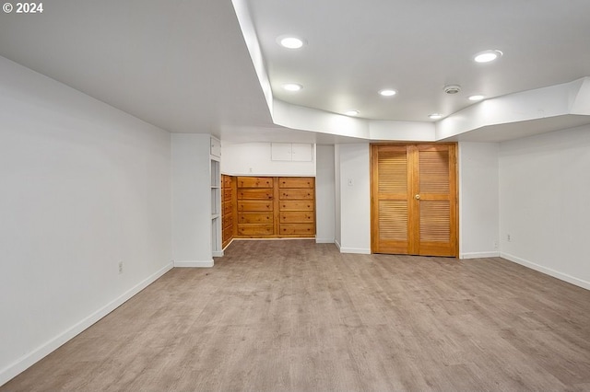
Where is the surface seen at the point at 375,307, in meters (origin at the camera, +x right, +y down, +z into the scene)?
(0.80, 1.11, 3.10)

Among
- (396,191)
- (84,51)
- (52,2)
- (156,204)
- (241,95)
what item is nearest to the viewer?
(52,2)

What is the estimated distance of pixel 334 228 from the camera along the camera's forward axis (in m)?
6.64

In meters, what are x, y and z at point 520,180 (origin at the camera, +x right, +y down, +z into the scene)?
(3.36, -0.23, 4.67)

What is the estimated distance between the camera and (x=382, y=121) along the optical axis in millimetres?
5020

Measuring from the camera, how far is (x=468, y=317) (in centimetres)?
286

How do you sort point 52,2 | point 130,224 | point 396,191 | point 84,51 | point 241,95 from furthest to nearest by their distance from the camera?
point 396,191, point 130,224, point 241,95, point 84,51, point 52,2

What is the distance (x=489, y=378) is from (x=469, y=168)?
3903mm

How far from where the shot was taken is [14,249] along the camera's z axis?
201cm

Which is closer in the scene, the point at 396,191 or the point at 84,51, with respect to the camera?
the point at 84,51

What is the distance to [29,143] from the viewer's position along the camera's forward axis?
2.14m

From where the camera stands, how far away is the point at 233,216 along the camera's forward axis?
7293mm

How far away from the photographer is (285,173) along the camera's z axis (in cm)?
721

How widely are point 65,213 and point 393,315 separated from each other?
9.58 ft

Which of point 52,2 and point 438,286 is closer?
point 52,2

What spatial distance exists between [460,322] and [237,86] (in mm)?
2752

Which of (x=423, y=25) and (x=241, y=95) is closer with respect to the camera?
(x=423, y=25)

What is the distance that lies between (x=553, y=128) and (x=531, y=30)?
2485mm

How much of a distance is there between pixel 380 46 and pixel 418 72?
72cm

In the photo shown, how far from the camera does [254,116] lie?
11.3ft

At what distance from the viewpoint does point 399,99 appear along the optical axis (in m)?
3.77

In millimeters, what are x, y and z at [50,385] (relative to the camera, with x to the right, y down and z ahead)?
(-1485, 1150, 1900)

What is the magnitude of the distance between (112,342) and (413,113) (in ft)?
14.4
